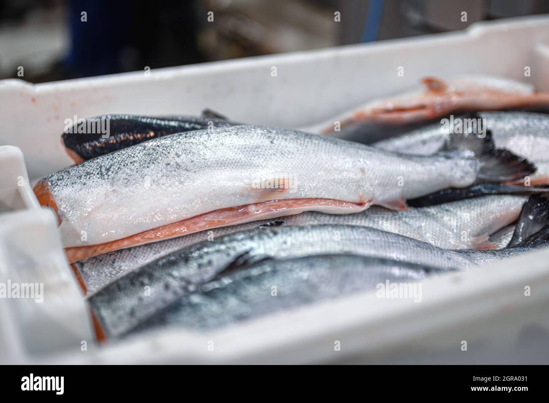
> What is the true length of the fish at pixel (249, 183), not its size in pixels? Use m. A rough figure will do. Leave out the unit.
0.57
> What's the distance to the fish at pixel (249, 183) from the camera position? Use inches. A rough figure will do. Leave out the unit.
34
